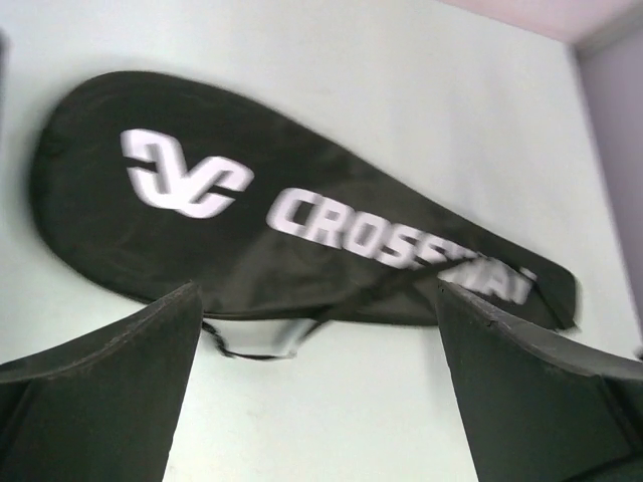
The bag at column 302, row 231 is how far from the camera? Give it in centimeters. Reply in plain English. Looking through the camera, the bag at column 302, row 231 is about 40.3 centimeters away.
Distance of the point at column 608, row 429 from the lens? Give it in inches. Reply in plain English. From the lens, the point at column 608, row 429 is about 2.4 inches away.
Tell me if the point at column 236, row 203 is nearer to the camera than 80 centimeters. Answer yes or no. Yes
